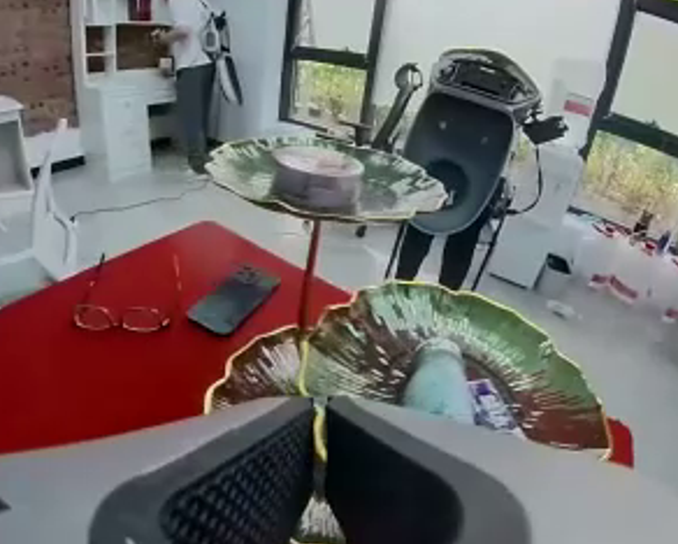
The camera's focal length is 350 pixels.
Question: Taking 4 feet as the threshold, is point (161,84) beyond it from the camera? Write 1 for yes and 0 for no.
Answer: 1

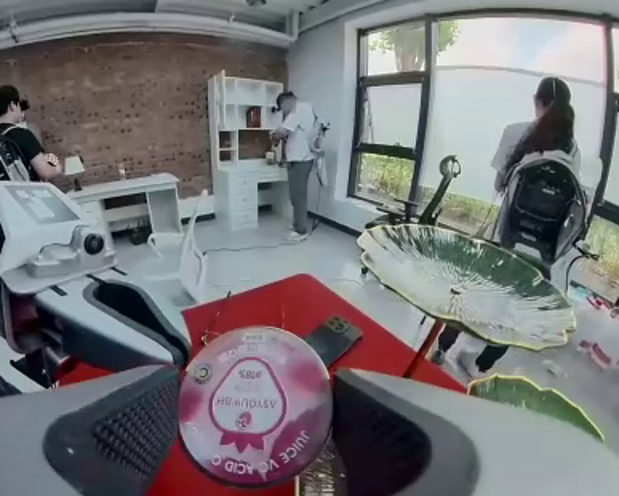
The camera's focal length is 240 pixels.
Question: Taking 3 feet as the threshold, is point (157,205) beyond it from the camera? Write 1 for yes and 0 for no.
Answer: 1

